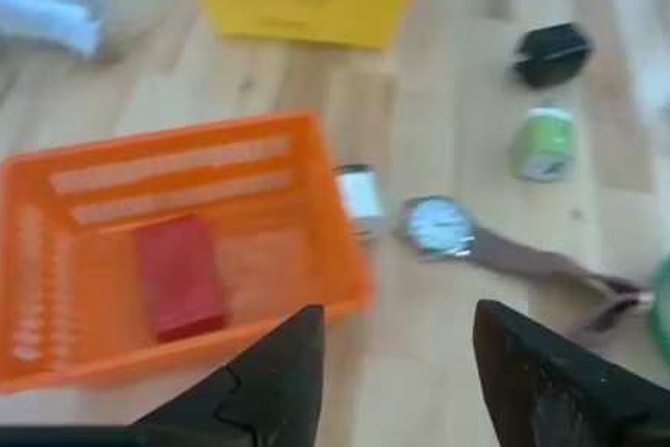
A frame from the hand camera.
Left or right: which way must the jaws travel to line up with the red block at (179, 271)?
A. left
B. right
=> A.
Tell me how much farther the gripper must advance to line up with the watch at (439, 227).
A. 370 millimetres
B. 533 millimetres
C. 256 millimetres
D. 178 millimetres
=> D.
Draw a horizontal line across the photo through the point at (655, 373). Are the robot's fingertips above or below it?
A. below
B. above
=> B.
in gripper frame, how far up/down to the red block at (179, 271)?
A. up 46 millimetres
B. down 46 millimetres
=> B.
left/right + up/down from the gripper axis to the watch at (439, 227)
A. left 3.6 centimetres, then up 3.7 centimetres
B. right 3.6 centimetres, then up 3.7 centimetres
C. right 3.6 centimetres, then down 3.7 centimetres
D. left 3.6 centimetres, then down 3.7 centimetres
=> C.
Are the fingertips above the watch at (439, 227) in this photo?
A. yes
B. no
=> B.
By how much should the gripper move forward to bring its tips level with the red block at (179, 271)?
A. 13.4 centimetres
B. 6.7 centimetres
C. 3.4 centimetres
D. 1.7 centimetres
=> A.
